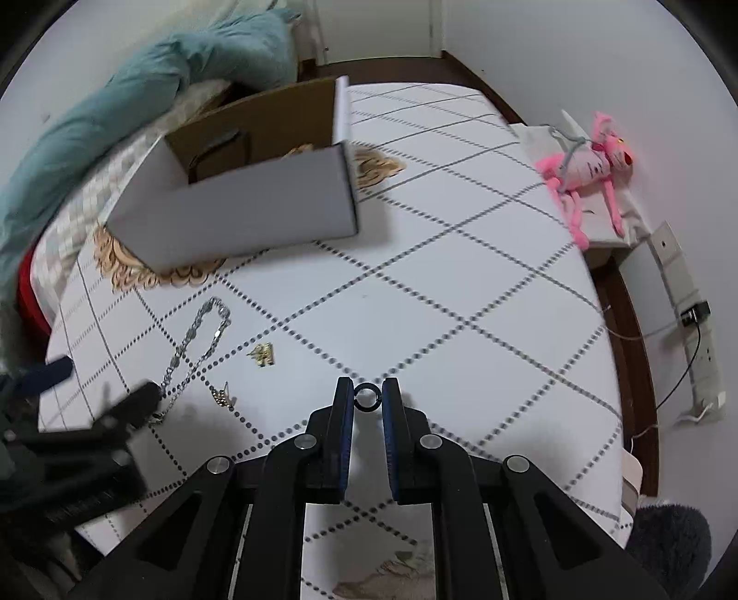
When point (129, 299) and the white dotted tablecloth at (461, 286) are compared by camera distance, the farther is point (129, 299).
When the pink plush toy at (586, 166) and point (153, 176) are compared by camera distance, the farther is the pink plush toy at (586, 166).
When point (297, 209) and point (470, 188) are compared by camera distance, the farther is point (470, 188).
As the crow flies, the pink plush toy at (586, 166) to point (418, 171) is 585 millimetres.
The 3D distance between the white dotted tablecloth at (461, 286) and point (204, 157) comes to 218 millimetres.
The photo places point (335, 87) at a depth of 177 millimetres.
